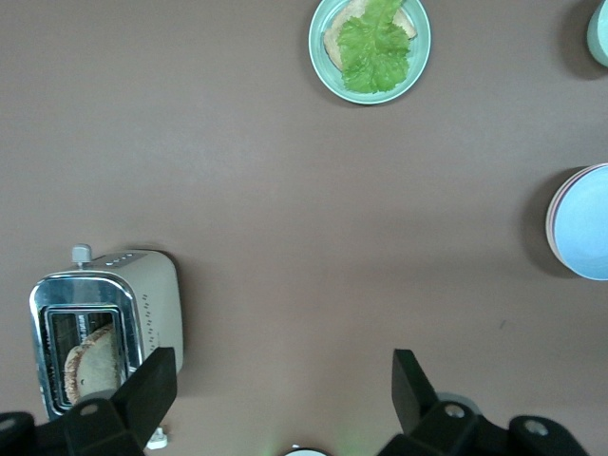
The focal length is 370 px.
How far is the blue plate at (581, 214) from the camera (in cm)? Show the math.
Actual size ≈ 16.6 cm
Edges: (580, 178), (580, 275)
Apparent size = 275 - 178 = 97 px
Depth = focal length · actual size / apparent size = 370 · 16.6 / 97 = 63.3 cm
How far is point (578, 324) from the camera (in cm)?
67.9
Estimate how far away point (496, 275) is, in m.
0.667
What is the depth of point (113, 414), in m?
0.103
